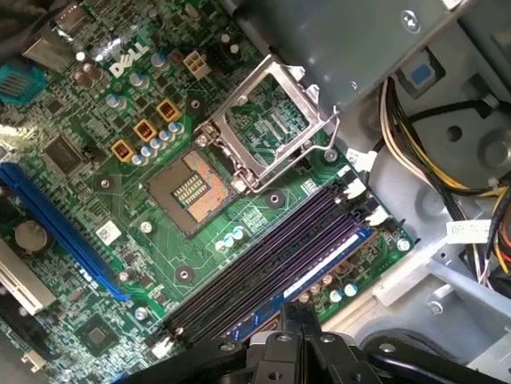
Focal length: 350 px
Edge to edge, the open CPU socket at (190, 187) spans 4.0cm.
Straight-line distance, the ram at (319, 269) to the open CPU socket at (190, 187): 9.2cm.
